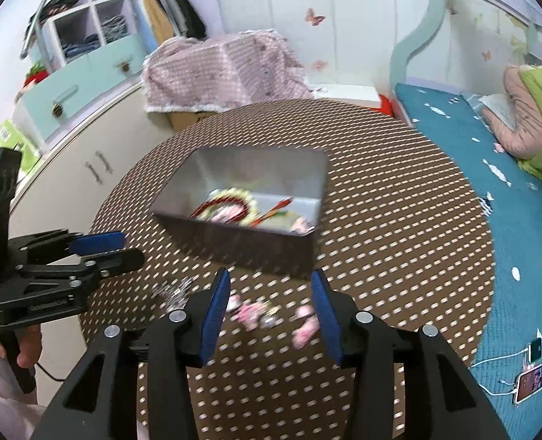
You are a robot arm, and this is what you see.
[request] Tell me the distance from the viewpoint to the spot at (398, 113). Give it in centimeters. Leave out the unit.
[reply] 106.8
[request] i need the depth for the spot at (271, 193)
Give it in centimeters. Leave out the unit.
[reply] 25.3
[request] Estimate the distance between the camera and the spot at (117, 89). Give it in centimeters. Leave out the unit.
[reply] 79.6
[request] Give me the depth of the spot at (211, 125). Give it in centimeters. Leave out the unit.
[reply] 41.6
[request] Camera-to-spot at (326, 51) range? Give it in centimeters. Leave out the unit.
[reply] 116.0
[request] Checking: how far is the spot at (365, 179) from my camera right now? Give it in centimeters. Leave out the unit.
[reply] 25.4
